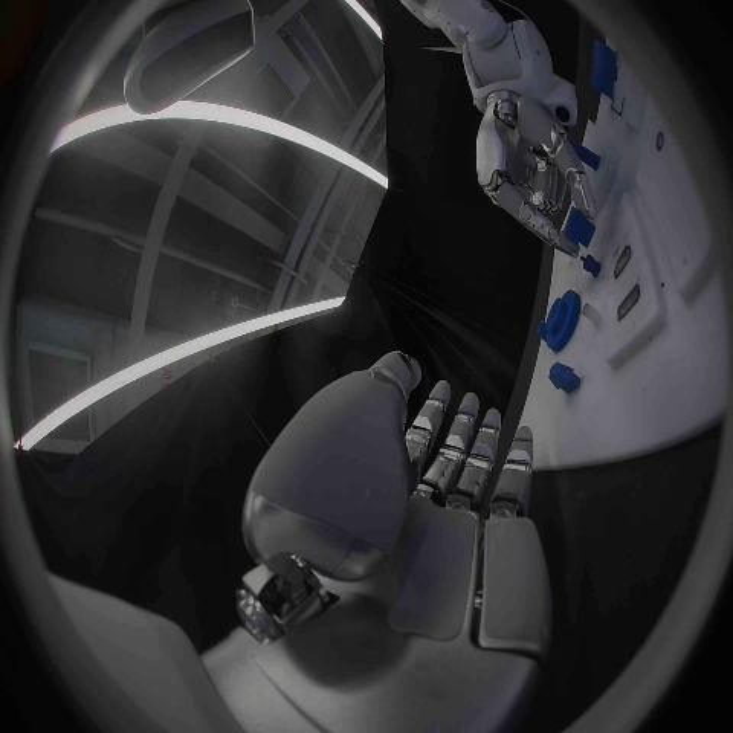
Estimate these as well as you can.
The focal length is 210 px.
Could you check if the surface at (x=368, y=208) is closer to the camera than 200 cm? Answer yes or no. no
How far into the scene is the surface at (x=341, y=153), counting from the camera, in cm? around 125.0 cm
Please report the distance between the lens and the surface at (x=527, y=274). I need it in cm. around 88.2 cm
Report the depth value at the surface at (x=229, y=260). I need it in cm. around 170.3 cm
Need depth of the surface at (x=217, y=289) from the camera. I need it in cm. around 180.7 cm
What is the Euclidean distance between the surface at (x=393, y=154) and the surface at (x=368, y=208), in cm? around 201.9 cm
